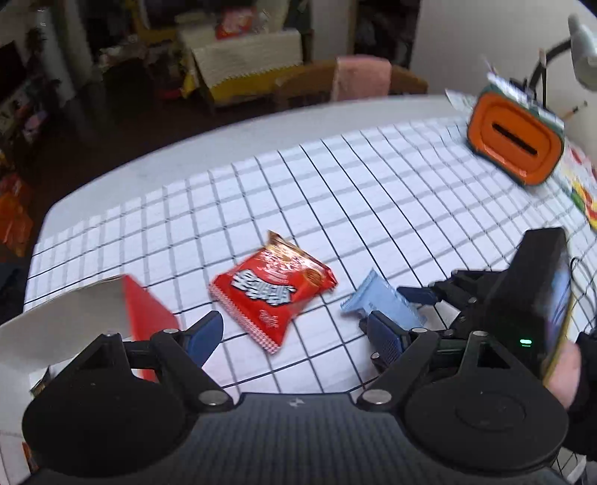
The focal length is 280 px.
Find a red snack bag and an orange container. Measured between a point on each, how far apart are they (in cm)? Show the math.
Red snack bag: at (272, 291), depth ≈ 27.4 cm
Orange container: at (515, 146), depth ≈ 36.3 cm
Difference in the image plane ≈ 47.9 cm
Depth difference = 36.3 - 27.4 = 8.9 cm
Total distance = sqrt(difference in the image plane^2 + depth difference^2) = sqrt(47.9^2 + 8.9^2) = 48.7 cm
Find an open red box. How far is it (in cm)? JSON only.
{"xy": [149, 317], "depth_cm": 20.6}
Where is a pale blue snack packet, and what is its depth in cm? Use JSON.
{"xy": [381, 302], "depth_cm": 27.6}
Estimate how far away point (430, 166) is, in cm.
41.8
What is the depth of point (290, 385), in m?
0.249
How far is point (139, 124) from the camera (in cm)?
188.4
